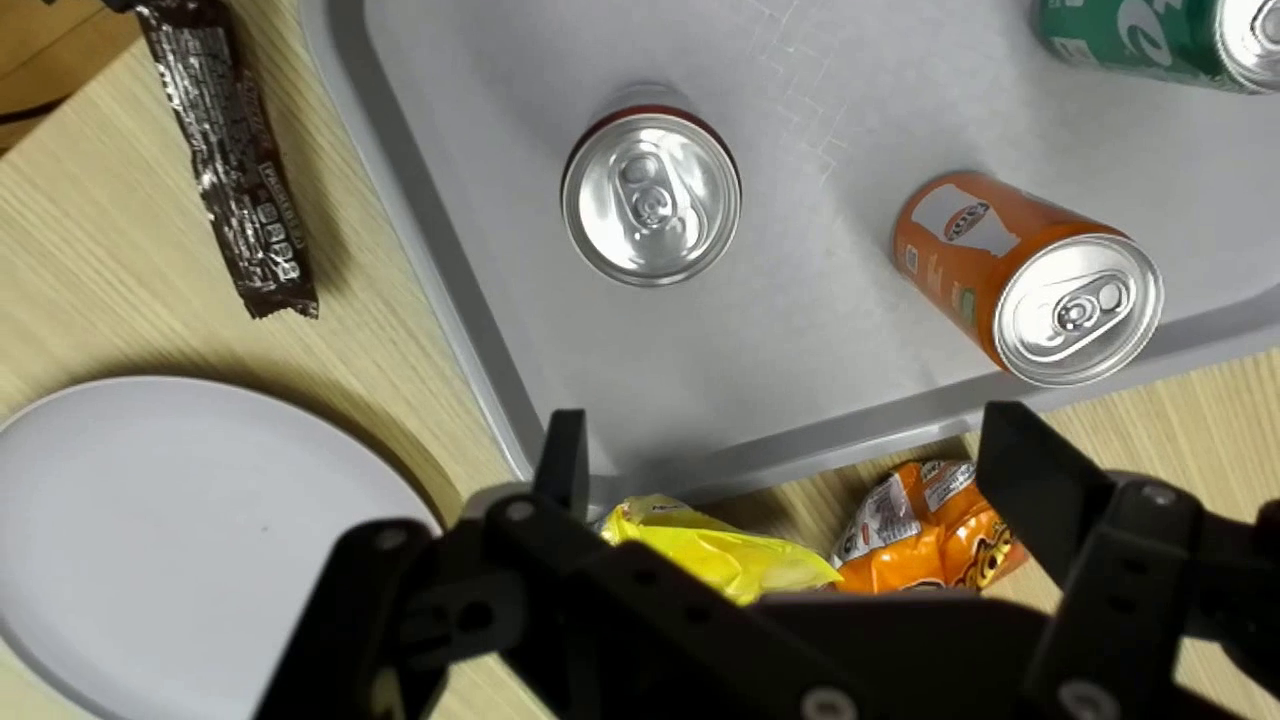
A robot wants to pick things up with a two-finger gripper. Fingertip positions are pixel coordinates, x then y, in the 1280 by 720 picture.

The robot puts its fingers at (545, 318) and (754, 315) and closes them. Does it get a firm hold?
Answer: No

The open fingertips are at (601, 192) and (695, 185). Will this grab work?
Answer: No

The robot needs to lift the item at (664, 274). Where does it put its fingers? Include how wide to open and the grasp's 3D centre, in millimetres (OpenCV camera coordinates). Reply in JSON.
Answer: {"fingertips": [[534, 190], [762, 187]], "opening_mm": 74, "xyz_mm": [0, -53, 239]}

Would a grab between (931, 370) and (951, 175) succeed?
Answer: No

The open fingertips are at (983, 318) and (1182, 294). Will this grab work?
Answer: No

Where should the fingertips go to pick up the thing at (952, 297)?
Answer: [[959, 370], [1107, 190]]

